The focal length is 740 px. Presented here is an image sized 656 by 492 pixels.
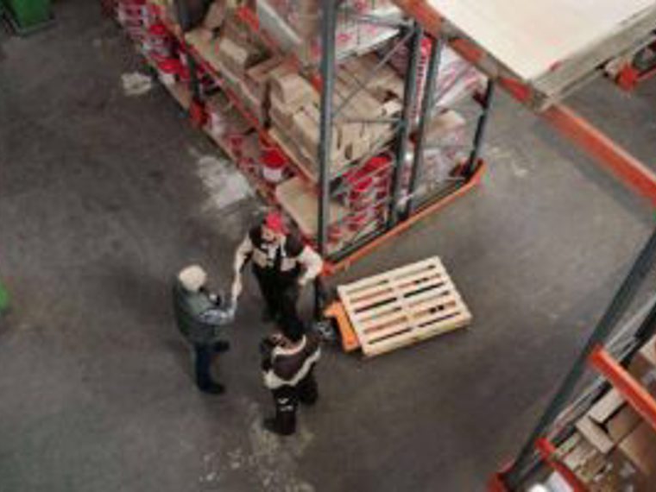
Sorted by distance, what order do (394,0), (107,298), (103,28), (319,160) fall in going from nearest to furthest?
(394,0) → (319,160) → (107,298) → (103,28)

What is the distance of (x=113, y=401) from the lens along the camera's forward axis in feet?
25.0

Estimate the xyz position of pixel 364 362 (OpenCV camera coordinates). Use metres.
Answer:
(0.39, 1.24, 7.83)

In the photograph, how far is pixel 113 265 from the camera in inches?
339

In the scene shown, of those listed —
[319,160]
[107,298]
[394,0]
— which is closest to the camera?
[394,0]

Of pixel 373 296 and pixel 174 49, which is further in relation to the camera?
pixel 174 49

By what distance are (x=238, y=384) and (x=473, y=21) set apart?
15.5ft

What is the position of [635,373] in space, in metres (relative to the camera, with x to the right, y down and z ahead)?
(2.11, 0.87, 5.11)

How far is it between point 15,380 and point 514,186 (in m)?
6.20

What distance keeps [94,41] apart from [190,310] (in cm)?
598

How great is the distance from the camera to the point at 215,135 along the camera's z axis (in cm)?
945

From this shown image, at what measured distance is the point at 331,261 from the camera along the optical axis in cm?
835

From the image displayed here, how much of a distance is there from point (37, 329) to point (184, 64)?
3.82 metres

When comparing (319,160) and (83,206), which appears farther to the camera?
(83,206)

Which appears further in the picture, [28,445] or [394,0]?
[28,445]

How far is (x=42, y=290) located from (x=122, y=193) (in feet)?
5.21

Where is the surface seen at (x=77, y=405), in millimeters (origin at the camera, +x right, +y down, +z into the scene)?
(-2588, 1644, 7581)

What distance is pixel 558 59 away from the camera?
409cm

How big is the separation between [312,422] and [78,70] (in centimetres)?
627

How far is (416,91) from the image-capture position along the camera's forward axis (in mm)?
7042

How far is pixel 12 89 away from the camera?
33.7 feet

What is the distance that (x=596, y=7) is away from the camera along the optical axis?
4290 mm

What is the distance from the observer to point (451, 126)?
7.95m
